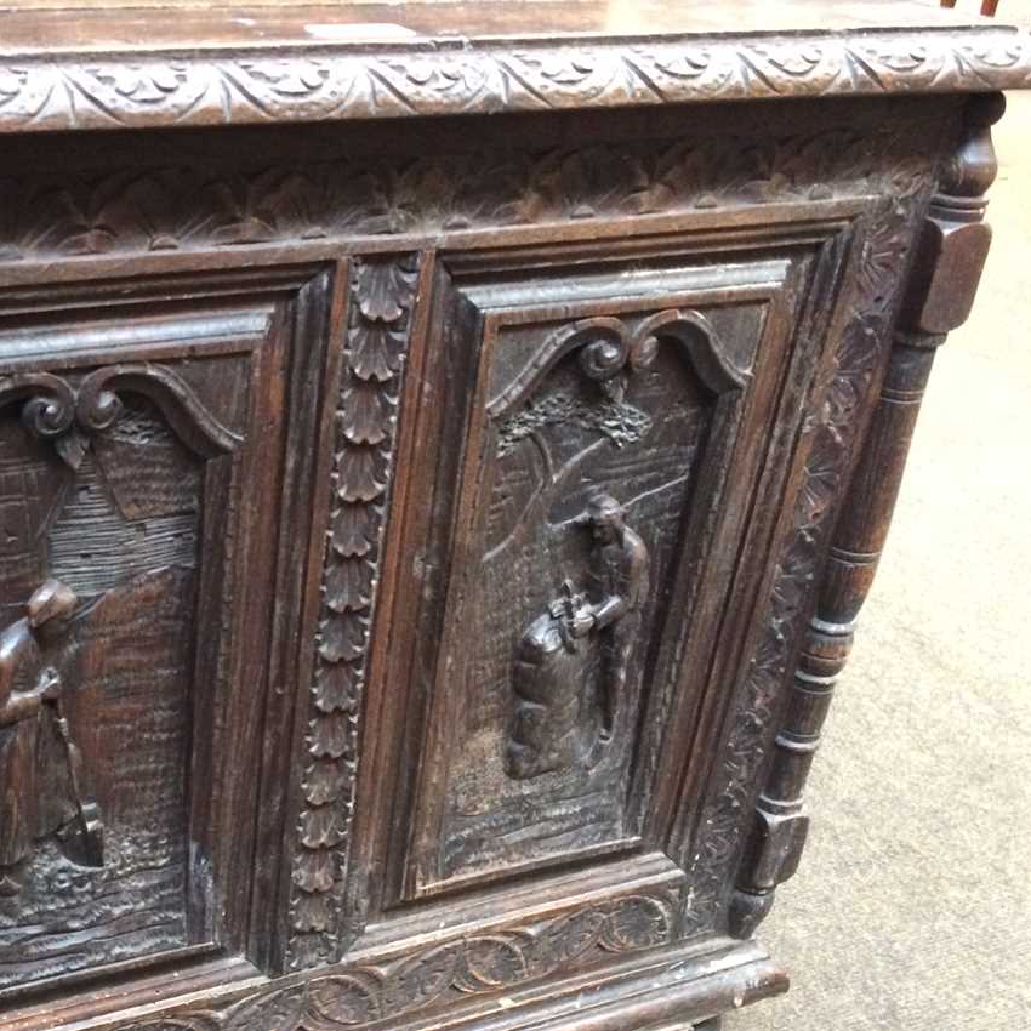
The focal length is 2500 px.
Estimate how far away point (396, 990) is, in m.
1.865
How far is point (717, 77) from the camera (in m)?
1.520
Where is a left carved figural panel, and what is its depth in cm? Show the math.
Position in the image: (69, 637)
Edge pixels: (36, 986), (96, 309)
Apparent size = sqrt((96 - 36)^2 + (986 - 309)^2) = 680 px
Actual size: about 43.7 cm
Distance from the camera = focal length * actual size / apparent size = 2500 * 43.7 / 680 = 160.7 cm
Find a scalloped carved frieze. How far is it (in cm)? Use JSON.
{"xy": [320, 200], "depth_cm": 151.6}
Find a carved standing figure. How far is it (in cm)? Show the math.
Position in the image: (23, 746)
Edge pixels: (5, 892), (49, 579)
Apparent size = sqrt((49 - 5)^2 + (892 - 579)^2) = 316 px
Actual size: about 20.6 cm
Distance from the camera = focal length * actual size / apparent size = 2500 * 20.6 / 316 = 163.0 cm
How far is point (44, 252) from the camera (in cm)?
146.6
